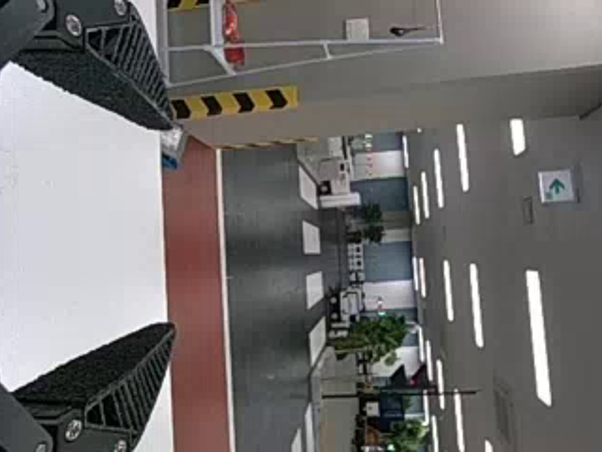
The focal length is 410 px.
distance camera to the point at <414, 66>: 2.14 metres
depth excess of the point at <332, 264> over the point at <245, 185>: 6.65 metres
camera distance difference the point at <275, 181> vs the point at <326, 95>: 3.06 metres
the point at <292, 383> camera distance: 5.31 metres
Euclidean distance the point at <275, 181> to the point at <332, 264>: 5.73 metres
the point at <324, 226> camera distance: 9.80 metres
